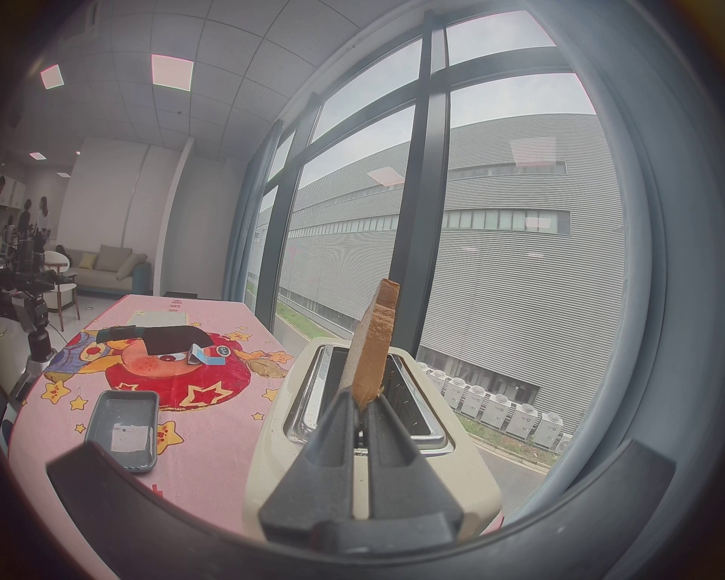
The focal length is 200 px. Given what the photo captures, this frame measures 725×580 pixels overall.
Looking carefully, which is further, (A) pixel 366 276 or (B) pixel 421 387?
(A) pixel 366 276

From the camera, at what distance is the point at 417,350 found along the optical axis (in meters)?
0.584

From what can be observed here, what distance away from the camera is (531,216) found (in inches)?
13.92

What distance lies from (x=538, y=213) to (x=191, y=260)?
410.4 centimetres

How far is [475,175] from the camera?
0.458 m

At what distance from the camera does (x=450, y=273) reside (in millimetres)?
518

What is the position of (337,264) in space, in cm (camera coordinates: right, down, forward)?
(-12.8, -13.0, 98.8)

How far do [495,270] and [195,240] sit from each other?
398.7 cm

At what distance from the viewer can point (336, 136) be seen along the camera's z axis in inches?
44.08

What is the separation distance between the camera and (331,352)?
20.5 cm

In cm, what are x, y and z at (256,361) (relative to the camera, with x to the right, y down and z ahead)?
(-25.6, 17.3, 42.4)

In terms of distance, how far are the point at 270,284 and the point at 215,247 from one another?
2.255 metres

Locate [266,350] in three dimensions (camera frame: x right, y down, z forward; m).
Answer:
(-0.260, 0.165, 0.491)

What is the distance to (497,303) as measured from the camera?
1.375 feet

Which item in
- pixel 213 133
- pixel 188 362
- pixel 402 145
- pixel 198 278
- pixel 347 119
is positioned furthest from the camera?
pixel 198 278

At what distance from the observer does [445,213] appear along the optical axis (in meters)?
0.531

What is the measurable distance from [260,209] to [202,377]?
7.584 ft

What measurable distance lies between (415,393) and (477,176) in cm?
57.3

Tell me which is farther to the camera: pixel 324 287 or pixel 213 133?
pixel 213 133

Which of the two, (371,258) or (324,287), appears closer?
(371,258)

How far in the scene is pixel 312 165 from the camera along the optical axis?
4.449 ft

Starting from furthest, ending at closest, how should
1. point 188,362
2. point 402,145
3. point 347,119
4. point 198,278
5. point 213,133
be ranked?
1. point 198,278
2. point 213,133
3. point 347,119
4. point 402,145
5. point 188,362

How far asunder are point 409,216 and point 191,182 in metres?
3.979
